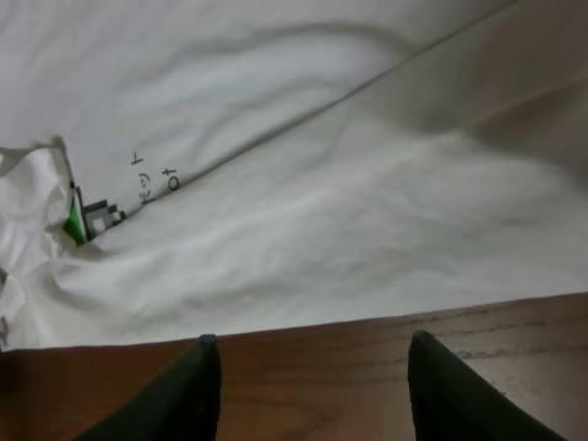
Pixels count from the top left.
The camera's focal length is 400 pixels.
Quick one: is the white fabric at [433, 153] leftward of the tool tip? no
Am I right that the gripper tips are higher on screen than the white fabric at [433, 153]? No.
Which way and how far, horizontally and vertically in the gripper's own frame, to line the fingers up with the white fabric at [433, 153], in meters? You'd move 0.054m right and 0.024m up.
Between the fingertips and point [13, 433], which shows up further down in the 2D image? Point [13, 433] is further down in the 2D image.
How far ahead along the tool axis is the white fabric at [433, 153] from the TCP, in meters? 0.103m in the pointing direction.
